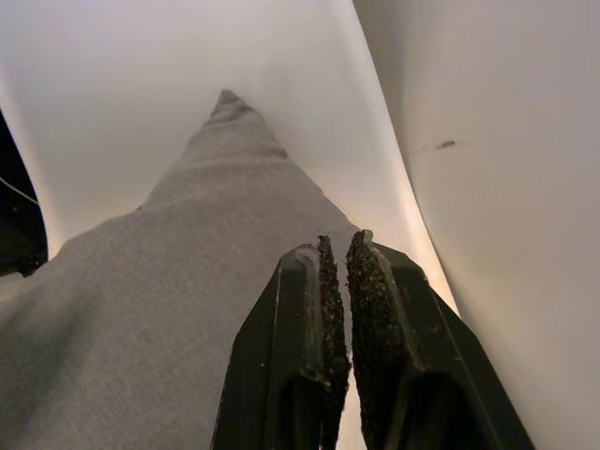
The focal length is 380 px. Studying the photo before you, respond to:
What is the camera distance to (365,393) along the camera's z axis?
79 millimetres

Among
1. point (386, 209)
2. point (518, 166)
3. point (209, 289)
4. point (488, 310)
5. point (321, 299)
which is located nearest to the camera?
point (321, 299)

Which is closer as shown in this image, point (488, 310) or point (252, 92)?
point (488, 310)

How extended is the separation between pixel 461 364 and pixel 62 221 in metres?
0.452

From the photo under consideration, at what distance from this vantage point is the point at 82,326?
0.259 m

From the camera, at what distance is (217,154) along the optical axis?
1.122ft

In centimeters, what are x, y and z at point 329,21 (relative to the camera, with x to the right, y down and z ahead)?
(2.6, -17.0, 31.6)

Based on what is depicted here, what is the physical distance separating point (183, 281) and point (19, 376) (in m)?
0.117

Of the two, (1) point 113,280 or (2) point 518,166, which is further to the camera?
(1) point 113,280

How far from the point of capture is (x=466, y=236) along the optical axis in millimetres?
323

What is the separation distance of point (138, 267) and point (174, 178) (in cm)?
9.3

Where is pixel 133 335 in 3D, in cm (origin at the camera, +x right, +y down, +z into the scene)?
(-11.1, 7.5, 25.5)

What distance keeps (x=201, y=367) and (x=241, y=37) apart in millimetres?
277

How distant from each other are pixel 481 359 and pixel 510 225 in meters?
0.233

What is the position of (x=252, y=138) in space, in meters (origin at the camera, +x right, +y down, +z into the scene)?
(-0.043, -0.080, 0.355)

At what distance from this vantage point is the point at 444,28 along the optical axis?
27.5 cm

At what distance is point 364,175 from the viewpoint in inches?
15.37

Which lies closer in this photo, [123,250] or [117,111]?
[123,250]

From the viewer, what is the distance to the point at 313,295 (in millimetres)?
73

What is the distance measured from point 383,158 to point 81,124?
29.7 cm

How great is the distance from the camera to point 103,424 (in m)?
0.232

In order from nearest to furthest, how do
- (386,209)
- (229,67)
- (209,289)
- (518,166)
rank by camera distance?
(518,166), (209,289), (229,67), (386,209)

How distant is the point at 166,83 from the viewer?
1.183 ft
